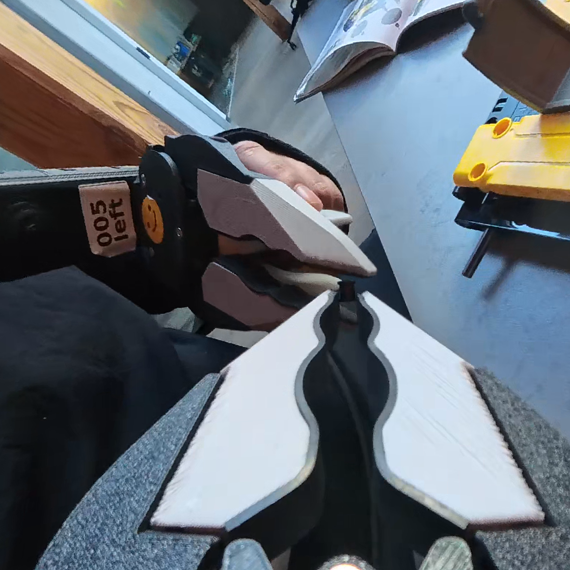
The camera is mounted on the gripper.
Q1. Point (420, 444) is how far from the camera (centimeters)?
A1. Roughly 7.0 cm.

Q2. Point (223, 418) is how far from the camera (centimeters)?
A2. Roughly 8.3 cm.

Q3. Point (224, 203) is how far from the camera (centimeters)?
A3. Roughly 19.1 cm.

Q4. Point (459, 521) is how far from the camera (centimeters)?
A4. Roughly 5.5 cm.

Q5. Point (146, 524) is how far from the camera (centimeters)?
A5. Roughly 6.3 cm.

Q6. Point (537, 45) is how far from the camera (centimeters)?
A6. Roughly 11.8 cm.

